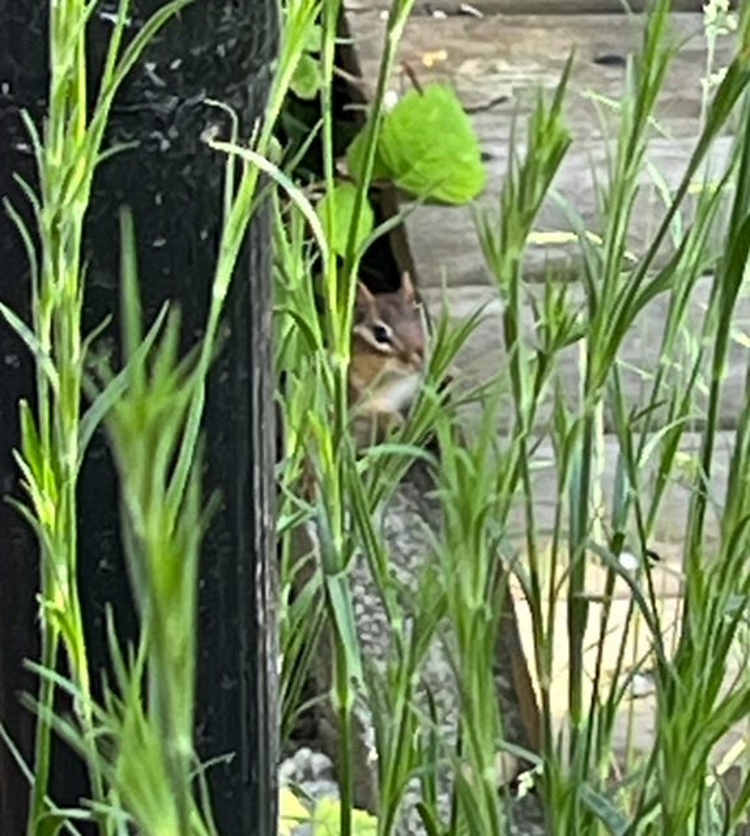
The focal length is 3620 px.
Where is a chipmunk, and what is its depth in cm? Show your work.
Position in the image: (384, 359)
Edge pixels: (371, 443), (404, 273)
Apparent size = √((404 - 371)² + (443 - 273)²) = 173 px
True size ≈ 8.0 cm
Depth = focal length · true size / apparent size = 3620 · 8.0 / 173 = 167.4 cm
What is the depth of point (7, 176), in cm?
95.2
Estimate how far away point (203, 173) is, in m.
0.952
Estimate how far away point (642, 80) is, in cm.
93.1
